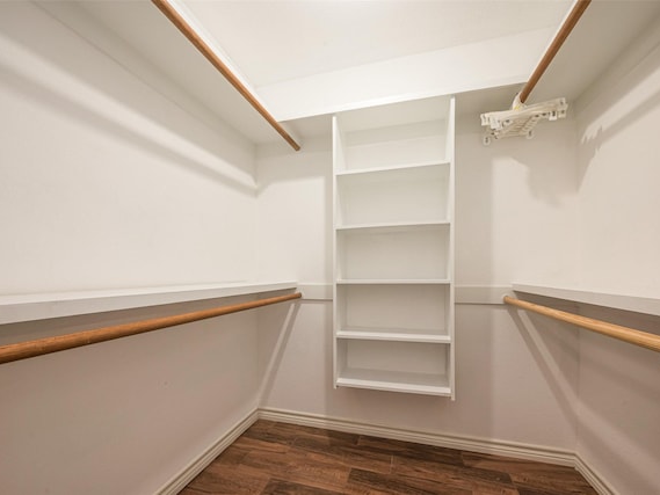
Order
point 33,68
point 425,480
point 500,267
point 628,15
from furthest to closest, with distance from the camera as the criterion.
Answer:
point 500,267
point 425,480
point 628,15
point 33,68

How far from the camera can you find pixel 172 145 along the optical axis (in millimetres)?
1273

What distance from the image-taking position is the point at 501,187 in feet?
5.38

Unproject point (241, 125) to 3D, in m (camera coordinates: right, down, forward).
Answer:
(-0.55, -0.75, 1.70)

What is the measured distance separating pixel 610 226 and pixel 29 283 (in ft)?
7.09

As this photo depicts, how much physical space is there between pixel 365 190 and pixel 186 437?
1634 mm

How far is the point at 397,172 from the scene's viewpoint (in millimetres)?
1567

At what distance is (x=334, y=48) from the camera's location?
1638 mm

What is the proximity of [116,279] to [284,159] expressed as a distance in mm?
1305

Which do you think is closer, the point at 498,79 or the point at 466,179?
the point at 498,79

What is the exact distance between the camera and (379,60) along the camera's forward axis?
5.78ft

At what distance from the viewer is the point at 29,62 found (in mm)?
773

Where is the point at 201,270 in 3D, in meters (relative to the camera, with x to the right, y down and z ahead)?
(-0.68, 0.12, 1.43)

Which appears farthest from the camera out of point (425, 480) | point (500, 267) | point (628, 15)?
point (500, 267)

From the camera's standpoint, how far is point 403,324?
1700 mm

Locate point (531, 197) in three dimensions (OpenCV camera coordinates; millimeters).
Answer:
(1099, -273, 1602)

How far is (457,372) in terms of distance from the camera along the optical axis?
5.35 feet

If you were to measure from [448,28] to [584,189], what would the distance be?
3.59 feet

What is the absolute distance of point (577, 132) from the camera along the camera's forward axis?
155 centimetres

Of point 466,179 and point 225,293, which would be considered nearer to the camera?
point 225,293

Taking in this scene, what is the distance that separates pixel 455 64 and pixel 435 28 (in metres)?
0.24

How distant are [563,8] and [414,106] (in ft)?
2.61

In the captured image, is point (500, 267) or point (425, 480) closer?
point (425, 480)
